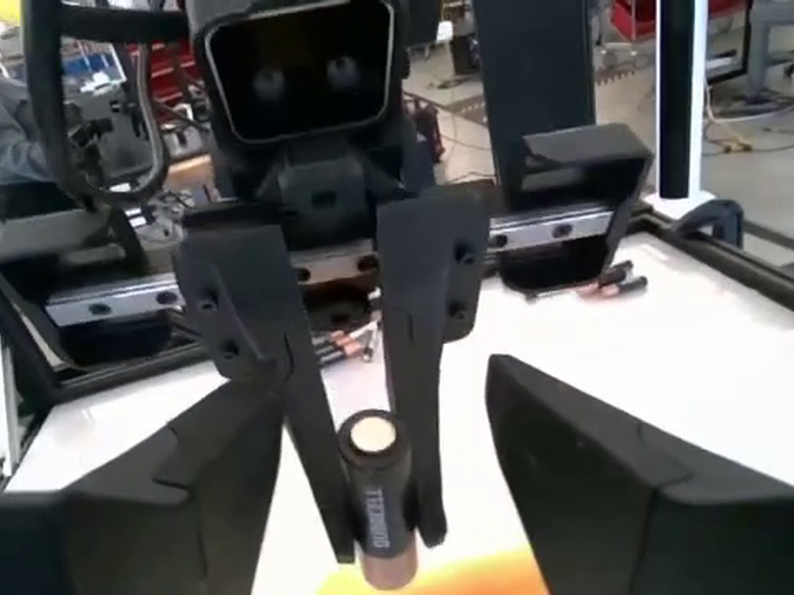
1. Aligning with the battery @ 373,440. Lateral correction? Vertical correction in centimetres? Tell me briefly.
Jog 0.4 cm to the left and 0.5 cm down.
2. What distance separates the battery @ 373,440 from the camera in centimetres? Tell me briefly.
Its depth is about 10.2 cm.
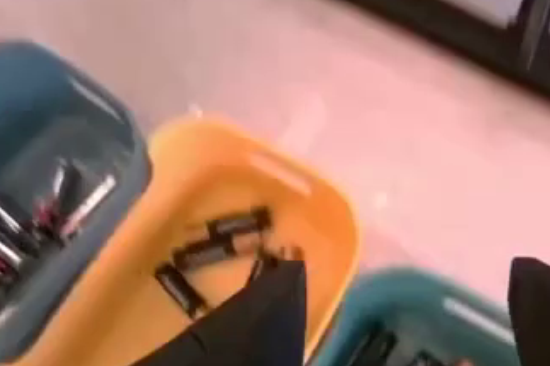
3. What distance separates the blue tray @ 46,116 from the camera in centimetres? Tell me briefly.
Its depth is about 28.9 cm.
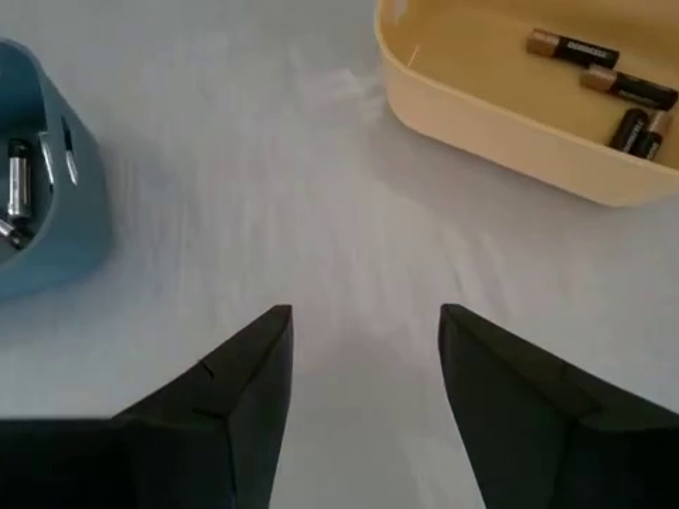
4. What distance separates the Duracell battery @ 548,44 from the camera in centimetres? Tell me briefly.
Its depth is about 23.2 cm.
